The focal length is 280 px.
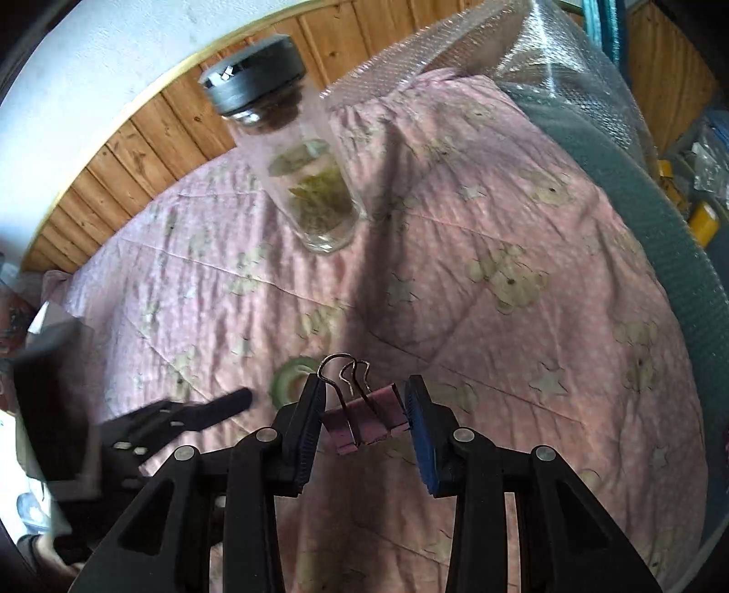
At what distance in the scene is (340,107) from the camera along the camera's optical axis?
0.410 metres

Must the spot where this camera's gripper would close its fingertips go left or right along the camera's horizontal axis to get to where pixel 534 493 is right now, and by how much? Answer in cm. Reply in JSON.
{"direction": "right", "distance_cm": 4.4}

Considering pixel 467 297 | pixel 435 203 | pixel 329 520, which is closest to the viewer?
pixel 329 520

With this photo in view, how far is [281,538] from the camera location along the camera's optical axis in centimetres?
14.7

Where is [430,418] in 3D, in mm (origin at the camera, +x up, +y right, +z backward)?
(-37, 23, -89)

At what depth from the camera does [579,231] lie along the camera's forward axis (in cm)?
19.5

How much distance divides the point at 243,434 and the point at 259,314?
0.351 feet

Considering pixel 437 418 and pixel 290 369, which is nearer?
pixel 437 418

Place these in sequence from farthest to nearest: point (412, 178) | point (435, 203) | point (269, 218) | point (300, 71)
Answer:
1. point (269, 218)
2. point (412, 178)
3. point (435, 203)
4. point (300, 71)

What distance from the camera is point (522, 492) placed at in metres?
0.060

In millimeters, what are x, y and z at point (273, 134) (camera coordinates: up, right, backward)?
(120, -62, -159)

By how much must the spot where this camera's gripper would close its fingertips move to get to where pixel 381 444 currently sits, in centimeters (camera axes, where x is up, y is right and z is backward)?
(-5.2, 1.0, -3.9)

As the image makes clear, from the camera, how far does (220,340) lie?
0.241m

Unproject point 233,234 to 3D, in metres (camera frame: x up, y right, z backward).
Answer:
(0.092, -0.161, -0.310)

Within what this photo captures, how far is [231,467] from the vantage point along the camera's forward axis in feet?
0.202

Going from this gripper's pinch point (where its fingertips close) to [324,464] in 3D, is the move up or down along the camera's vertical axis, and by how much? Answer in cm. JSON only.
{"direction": "down", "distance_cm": 6.6}

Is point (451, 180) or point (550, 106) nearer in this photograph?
point (451, 180)

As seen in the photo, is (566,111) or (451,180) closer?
(451,180)

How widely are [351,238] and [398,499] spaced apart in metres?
0.213

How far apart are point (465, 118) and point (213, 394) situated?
45.0cm

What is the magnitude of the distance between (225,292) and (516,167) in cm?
34.3

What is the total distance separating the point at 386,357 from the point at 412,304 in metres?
0.045

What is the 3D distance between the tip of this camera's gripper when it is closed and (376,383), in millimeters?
63

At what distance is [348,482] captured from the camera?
0.159m

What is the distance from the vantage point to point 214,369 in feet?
0.750

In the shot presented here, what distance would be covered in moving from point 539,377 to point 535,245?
0.113m

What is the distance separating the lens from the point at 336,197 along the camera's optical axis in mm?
216
